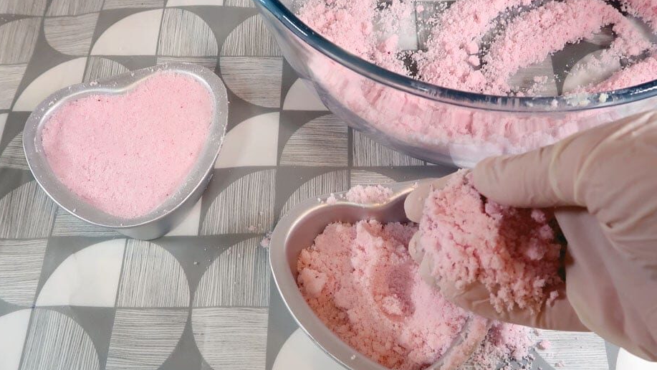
the filled heart-shaped mold located at x=130, y=145 camera range (m): 0.33
point-to-point distance the silver aluminum mold located at x=307, y=318–the filled heart-shaped mold located at x=130, y=145 (m): 0.11
the filled heart-shaped mold located at x=130, y=145 width (real) (m): 0.09
